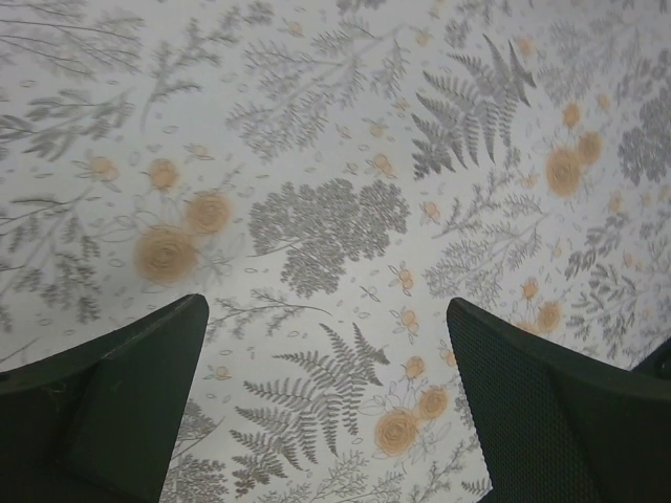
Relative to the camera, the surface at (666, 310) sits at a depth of 45.5 centimetres.
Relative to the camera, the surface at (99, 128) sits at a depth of 26.4 centimetres.
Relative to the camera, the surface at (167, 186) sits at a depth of 28.0 centimetres.
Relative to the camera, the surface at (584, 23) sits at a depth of 39.1 centimetres.
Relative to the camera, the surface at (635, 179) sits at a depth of 42.6 centimetres.
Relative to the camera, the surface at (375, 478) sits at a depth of 34.6 centimetres.
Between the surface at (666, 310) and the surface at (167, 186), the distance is 53.0 centimetres.
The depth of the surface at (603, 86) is 40.4 centimetres.
